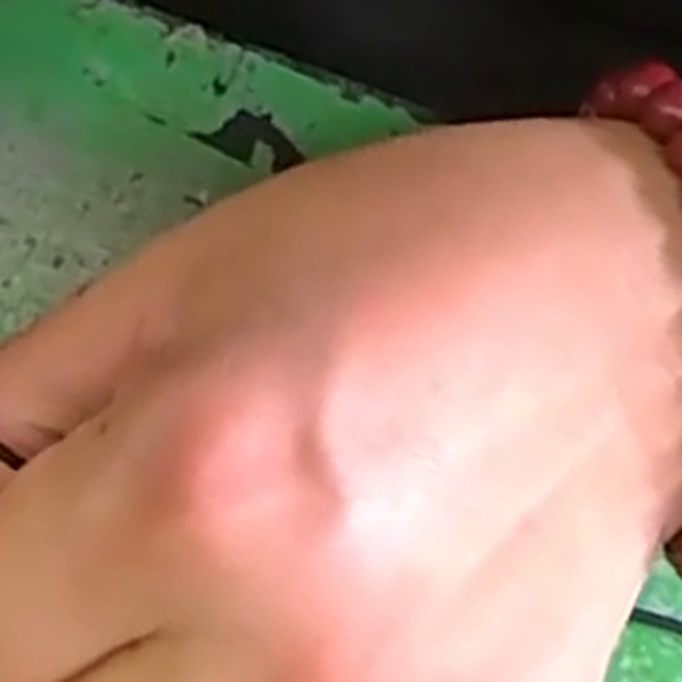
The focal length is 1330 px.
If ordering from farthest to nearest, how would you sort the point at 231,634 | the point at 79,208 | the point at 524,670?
the point at 79,208 → the point at 524,670 → the point at 231,634

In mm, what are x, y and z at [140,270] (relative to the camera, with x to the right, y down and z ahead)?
(-27, -10, 178)

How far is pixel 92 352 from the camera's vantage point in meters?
0.176

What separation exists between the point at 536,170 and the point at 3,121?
96 mm

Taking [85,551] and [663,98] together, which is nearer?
[85,551]

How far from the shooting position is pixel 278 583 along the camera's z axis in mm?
136

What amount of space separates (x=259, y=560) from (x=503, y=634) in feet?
0.114

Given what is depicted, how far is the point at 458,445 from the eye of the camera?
0.150 metres

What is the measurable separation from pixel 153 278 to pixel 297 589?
0.056 meters

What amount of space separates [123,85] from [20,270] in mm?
38

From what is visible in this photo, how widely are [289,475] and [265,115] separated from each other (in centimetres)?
10.1

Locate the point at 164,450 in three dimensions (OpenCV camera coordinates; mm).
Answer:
(-19, 11, 138)

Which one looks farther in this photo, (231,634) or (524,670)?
(524,670)

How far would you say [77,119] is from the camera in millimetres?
219

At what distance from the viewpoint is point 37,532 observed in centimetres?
14.2

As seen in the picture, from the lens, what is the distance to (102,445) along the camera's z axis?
5.56 inches

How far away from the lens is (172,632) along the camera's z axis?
0.139 m

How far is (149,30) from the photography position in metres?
0.227

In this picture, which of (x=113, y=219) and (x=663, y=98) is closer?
(x=663, y=98)

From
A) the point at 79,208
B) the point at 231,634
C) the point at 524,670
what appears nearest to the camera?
the point at 231,634

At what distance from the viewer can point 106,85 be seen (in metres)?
0.223

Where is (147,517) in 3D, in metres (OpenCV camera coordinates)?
(-0.020, 0.018, 0.136)
